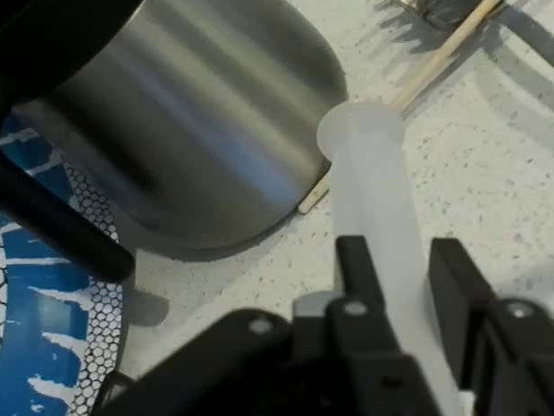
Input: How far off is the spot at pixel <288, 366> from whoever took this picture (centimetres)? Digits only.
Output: 11.8
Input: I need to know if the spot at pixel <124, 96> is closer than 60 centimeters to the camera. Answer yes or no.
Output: yes
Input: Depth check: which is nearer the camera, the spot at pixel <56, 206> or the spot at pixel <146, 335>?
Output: spot at pixel <56, 206>
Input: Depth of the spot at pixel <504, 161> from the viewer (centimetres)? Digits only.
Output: 30.4
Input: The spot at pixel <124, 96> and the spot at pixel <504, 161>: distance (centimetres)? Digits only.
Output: 17.6
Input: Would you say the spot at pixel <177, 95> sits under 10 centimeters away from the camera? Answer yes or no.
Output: no
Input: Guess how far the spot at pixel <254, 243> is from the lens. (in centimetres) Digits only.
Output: 37.3
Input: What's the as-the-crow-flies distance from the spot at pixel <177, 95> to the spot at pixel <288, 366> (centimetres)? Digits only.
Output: 20.8
